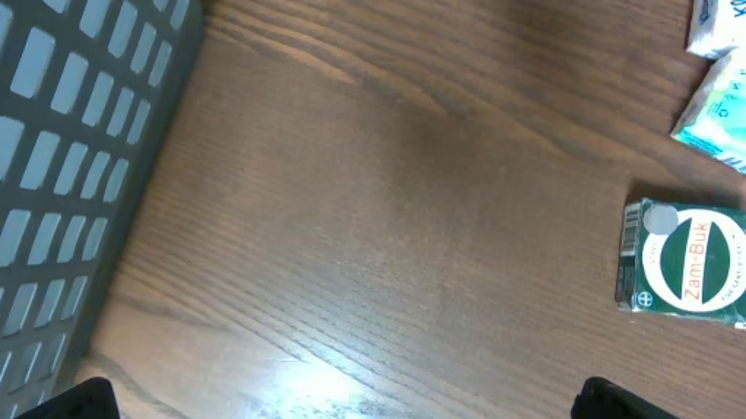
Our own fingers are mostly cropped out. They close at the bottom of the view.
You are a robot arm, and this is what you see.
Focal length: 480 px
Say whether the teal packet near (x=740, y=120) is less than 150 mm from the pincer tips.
No.
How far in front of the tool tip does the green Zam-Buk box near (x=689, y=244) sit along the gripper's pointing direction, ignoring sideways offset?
Approx. 0.16 m.
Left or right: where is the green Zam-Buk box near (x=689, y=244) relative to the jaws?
Right.
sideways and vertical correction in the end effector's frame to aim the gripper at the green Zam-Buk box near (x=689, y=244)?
Right: 0.19 m, down: 0.04 m.
